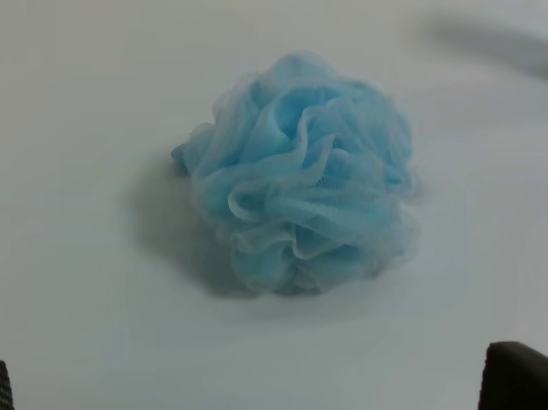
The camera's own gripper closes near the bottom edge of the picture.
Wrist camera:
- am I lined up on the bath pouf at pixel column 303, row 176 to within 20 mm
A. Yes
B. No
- B
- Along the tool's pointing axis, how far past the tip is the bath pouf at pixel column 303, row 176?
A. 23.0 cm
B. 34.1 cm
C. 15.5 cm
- A
